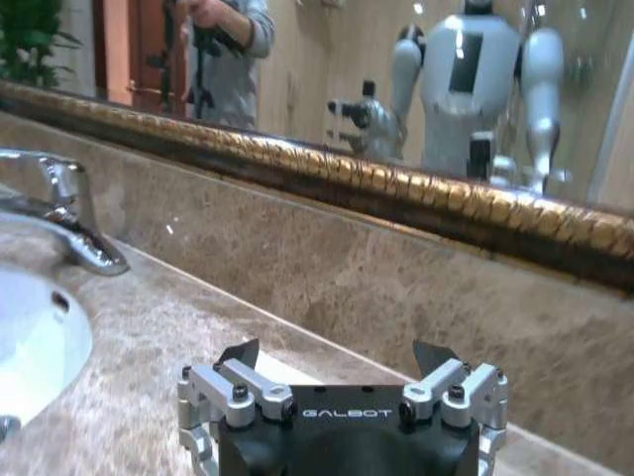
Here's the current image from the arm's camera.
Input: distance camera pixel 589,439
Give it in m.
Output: Roughly 0.303 m from the viewpoint.
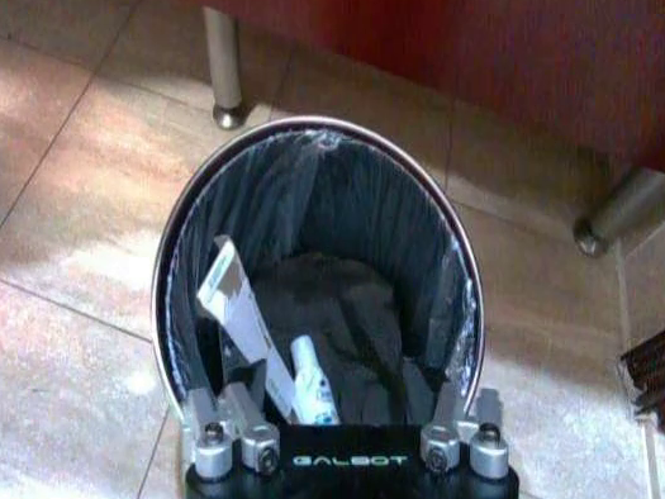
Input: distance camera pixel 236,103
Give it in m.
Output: Roughly 0.646 m from the viewpoint.
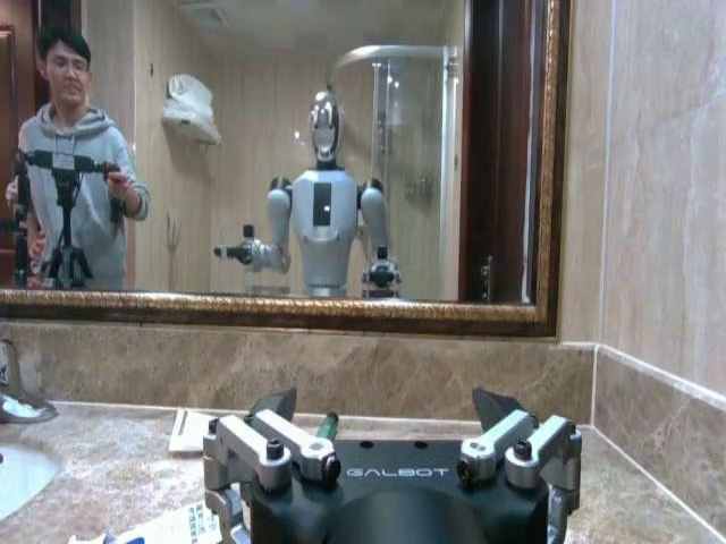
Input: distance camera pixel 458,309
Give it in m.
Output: Roughly 0.710 m from the viewpoint.
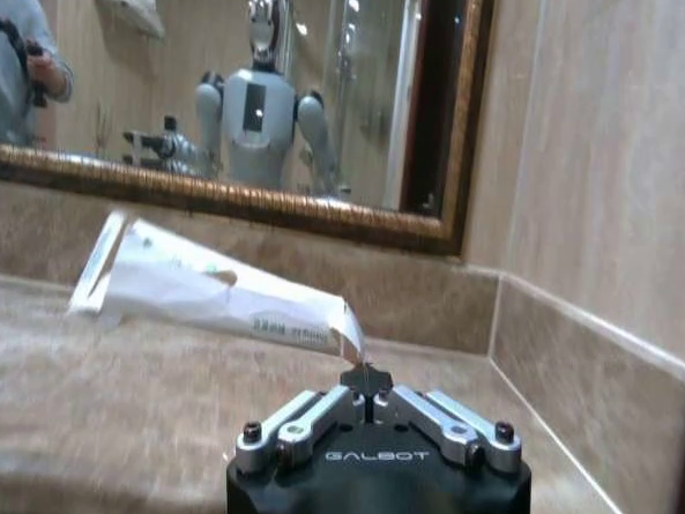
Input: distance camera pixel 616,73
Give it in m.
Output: Roughly 0.466 m from the viewpoint.
